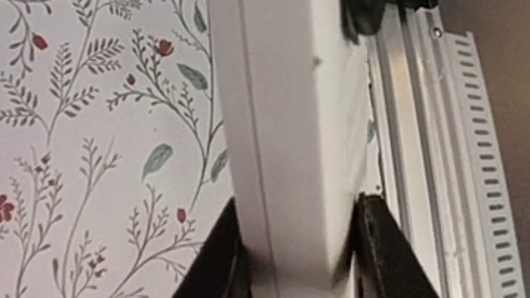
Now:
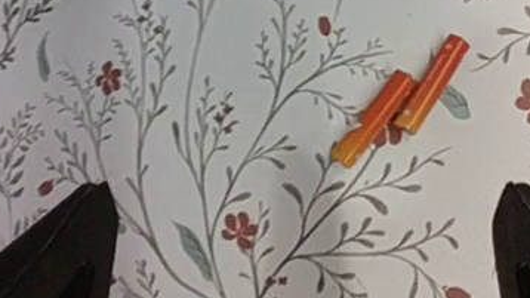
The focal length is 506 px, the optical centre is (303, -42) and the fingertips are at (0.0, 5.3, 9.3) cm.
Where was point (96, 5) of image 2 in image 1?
[0, 143]
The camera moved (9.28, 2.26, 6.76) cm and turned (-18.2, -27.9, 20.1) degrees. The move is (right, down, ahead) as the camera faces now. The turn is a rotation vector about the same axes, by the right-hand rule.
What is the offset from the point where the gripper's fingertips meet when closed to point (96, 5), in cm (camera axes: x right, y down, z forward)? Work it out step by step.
Match in image 1: (0, 143)
Lens distortion: too large to triangulate
Depth by eye ~ 22.7 cm
Right of the camera ~ -9.8 cm
Down from the camera ~ 2.2 cm
From the fingertips = (right, down, depth) - fingertips = (-9.8, 2.2, 22.7) - (0.0, 5.3, 9.3) = (-9.8, -3.1, 13.4) cm
Between the fingers? no
